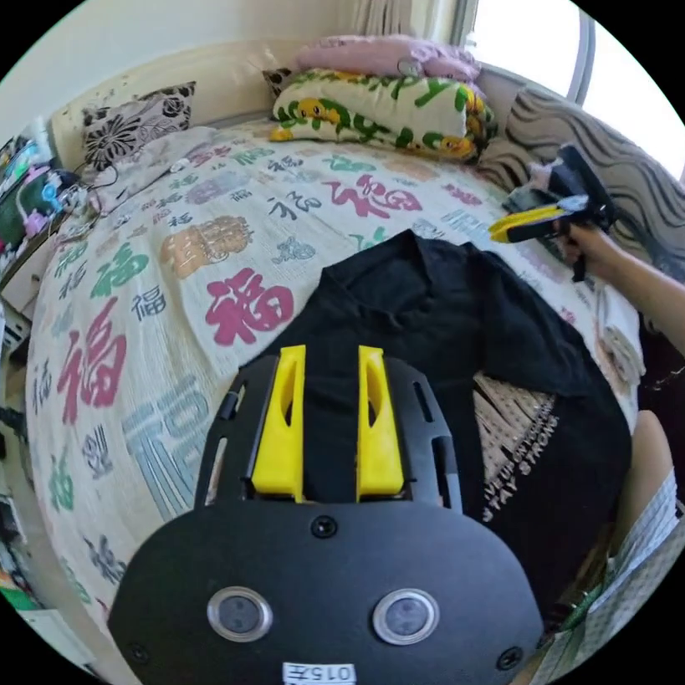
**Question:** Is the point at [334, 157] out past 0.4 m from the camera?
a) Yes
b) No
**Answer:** a

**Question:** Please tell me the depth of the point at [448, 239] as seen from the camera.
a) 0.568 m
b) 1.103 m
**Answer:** a

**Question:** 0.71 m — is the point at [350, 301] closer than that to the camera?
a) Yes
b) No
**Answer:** a

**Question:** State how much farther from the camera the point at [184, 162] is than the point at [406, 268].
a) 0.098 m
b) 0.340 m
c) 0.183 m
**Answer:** b

